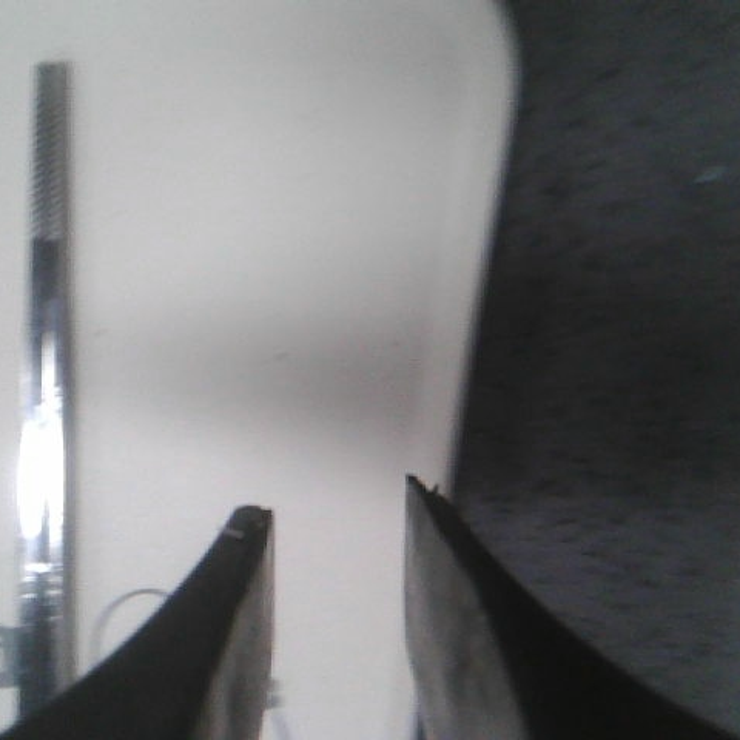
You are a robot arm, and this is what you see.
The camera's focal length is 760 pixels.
Along the gripper's pointing direction, the slim silver utensil handle at pixel (45, 443) lies ahead of the fingertips by 2.9 in.
Measured sideways from the fingers, the position of the slim silver utensil handle at pixel (45, 443) is 3.0 in to the left.
